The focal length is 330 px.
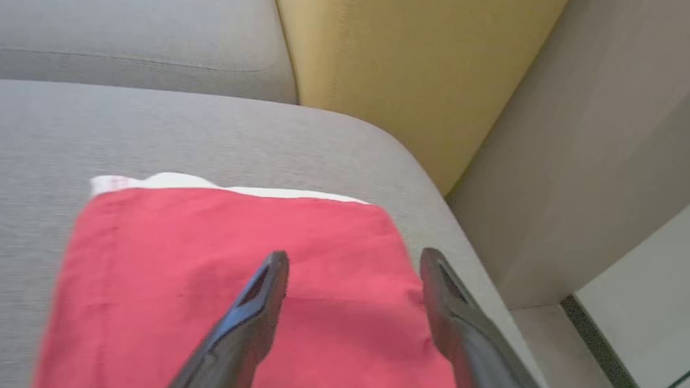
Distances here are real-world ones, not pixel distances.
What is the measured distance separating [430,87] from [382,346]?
0.381 metres

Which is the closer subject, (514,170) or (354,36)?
(354,36)

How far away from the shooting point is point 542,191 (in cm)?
48.5

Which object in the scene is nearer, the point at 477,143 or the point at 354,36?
the point at 354,36

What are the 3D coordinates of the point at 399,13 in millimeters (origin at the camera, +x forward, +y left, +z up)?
(400, -63, 204)

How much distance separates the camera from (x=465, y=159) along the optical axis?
57.9 centimetres

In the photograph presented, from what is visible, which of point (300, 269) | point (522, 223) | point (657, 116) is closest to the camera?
point (300, 269)

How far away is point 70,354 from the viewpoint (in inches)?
5.31

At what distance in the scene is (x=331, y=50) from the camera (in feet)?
1.472

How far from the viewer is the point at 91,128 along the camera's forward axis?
0.248 metres

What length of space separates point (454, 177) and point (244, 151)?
0.432 metres

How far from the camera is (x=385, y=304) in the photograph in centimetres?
18.1

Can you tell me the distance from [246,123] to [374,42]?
203 mm

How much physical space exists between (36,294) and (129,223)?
0.180ft

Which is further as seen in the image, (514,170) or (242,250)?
(514,170)

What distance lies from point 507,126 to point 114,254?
21.84 inches

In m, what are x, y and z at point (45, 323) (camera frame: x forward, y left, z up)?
(0.140, 0.135, -0.058)

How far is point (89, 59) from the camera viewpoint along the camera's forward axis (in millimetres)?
400

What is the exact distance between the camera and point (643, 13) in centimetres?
37.5

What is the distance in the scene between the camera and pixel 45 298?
148mm

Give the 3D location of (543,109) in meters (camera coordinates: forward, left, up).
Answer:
(0.489, -0.287, 0.122)

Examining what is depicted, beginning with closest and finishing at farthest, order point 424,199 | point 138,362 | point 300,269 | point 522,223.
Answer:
point 138,362 → point 300,269 → point 424,199 → point 522,223

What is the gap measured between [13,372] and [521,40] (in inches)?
21.94
